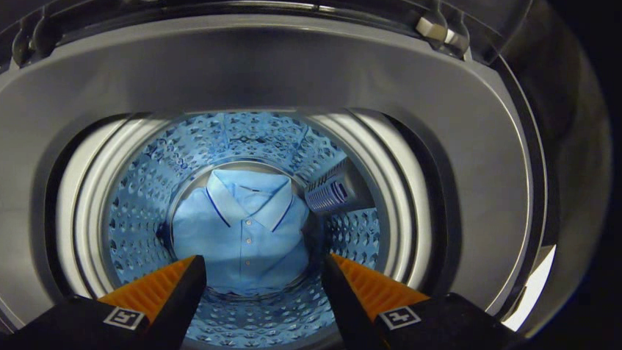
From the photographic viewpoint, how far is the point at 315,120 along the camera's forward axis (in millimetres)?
176

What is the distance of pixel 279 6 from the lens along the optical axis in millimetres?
82

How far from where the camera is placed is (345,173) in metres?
0.237

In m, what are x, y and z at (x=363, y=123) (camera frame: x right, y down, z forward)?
(0.040, -0.044, 0.174)

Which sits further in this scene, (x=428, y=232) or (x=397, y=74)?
(x=428, y=232)

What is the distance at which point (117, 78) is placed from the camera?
75 millimetres

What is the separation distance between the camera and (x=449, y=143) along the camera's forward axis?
143mm

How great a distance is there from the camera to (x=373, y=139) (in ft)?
0.579

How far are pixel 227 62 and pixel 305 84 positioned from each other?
0.040m

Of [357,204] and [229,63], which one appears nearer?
[229,63]

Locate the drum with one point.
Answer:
(136,201)

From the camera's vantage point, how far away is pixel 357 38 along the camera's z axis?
8.5 cm

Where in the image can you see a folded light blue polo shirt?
(243, 225)

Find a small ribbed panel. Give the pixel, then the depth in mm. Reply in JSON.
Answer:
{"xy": [332, 193], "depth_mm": 279}

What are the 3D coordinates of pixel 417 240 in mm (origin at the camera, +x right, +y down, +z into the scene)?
(81, 55, 162)

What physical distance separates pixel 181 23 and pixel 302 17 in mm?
50

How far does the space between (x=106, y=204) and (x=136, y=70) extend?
13.1cm

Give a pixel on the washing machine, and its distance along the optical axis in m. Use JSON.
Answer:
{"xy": [247, 70], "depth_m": 0.095}

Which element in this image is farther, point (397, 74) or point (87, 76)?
point (397, 74)

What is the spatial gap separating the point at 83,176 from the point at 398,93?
0.709 ft

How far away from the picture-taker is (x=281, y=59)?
9.2cm
